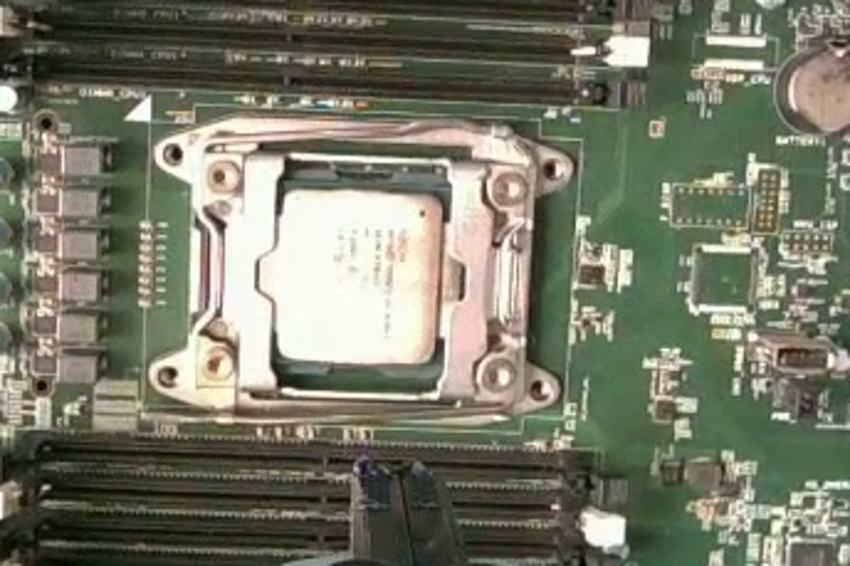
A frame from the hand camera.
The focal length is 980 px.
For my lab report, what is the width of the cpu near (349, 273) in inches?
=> 1.7
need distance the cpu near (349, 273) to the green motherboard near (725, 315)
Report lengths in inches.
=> 3.9
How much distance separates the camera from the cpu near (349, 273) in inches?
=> 9.5
